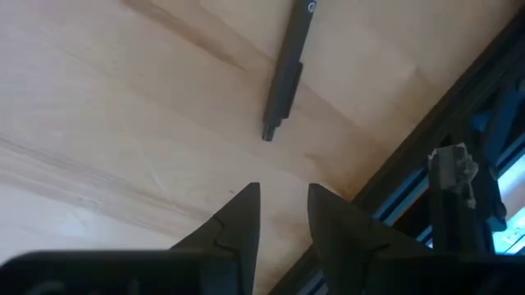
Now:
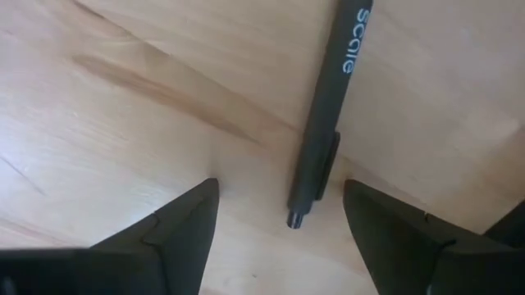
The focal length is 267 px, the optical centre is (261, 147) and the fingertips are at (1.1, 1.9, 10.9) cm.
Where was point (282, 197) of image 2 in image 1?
[258, 116]
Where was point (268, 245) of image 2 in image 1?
[245, 160]
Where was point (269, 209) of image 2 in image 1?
[246, 127]
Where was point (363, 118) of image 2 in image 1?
[319, 54]
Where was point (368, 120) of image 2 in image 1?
[323, 55]
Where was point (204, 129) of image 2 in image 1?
[201, 54]
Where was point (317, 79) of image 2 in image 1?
[287, 19]
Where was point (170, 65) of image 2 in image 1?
out of view
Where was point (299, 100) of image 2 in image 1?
[273, 35]
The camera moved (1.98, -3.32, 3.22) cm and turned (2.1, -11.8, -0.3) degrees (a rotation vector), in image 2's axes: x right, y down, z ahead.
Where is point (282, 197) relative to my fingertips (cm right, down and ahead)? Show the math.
In image 1: (258, 116)
Lens distortion: small
Corrected for the turn = (258, 116) rotated by (-2.1, 11.8, 0.3) degrees = (314, 126)
Disparity in y = 126 - 197 = -71 px
Pixels from centre = 126 - 147 = -21 px
Depth = (focal length * move down - pixels from centre * move ahead) / disparity = (267 * (-3.32) - (-21) * 3.22) / (-71) = (-886.44 - (-67.62)) / (-71) = -818.82 / (-71) = 11.5 cm
Right of the camera = (x - centre x) * depth / focal length = (282 - 261) * 11.5 / 267 = 0.9 cm
Down from the camera = (y - centre y) * depth / focal length = (197 - 147) * 11.5 / 267 = 2.2 cm
From the fingertips = (right, down, depth) - fingertips = (0.9, 2.2, 11.5) - (1.1, 1.9, 10.9) = (-0.2, 0.3, 0.6) cm
Between the fingers? yes
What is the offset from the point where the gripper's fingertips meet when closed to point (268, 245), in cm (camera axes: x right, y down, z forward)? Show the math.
In image 1: (245, 160)
Lens distortion: small
Corrected for the turn = (245, 160) rotated by (-2.1, 11.8, 0.3) degrees = (300, 170)
Disparity in y = 170 - 245 = -75 px
Pixels from centre = 170 - 147 = 23 px
Depth = (focal length * move down - pixels from centre * move ahead) / disparity = (267 * (-3.32) - 23 * 3.22) / (-75) = (-886.44 - 74.06) / (-75) = -960.5 / (-75) = 12.8 cm
Right of the camera = (x - centre x) * depth / focal length = (268 - 261) * 12.8 / 267 = 0.3 cm
Down from the camera = (y - centre y) * depth / focal length = (245 - 147) * 12.8 / 267 = 4.7 cm
From the fingertips = (right, down, depth) - fingertips = (0.3, 4.7, 12.8) - (1.1, 1.9, 10.9) = (-0.8, 2.8, 1.9) cm
Between the fingers? no
